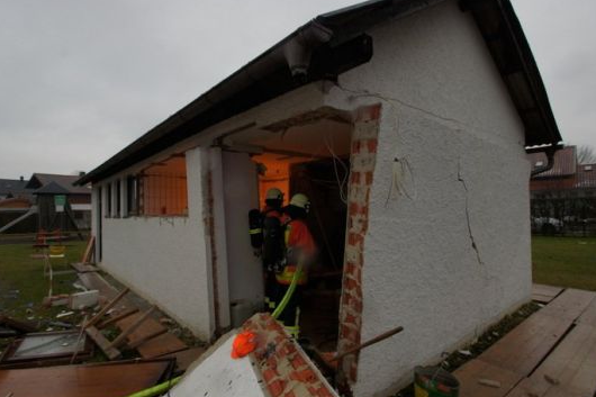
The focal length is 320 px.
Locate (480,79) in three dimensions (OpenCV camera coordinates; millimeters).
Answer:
(2593, -1691, 4693)

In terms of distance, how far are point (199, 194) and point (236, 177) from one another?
1.88ft

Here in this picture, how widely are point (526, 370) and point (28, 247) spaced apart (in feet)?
68.5

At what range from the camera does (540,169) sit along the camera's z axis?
6.55 metres

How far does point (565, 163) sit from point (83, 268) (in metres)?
36.4

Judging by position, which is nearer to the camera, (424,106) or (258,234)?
(424,106)

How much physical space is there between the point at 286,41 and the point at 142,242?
224 inches

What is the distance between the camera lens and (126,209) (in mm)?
7733

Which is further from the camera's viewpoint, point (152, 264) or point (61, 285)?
point (61, 285)

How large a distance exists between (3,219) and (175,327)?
30.2 metres

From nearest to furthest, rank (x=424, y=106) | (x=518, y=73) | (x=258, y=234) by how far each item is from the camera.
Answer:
(x=424, y=106)
(x=258, y=234)
(x=518, y=73)

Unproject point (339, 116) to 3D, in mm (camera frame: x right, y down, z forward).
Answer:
(381, -768, 3057)

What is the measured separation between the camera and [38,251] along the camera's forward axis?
45.5 ft

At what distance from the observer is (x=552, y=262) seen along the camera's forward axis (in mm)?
10202

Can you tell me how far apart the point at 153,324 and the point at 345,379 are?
124 inches

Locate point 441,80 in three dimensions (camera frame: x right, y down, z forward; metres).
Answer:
(1.66, -1.37, 3.83)

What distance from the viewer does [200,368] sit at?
2.42 metres

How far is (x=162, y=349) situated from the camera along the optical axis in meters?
3.89

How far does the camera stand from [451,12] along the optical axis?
13.4 feet

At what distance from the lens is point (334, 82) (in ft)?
8.43

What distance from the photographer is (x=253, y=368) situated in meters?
2.02

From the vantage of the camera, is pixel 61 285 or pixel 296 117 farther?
pixel 61 285

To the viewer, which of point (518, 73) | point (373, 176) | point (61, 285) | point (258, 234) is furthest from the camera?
point (61, 285)
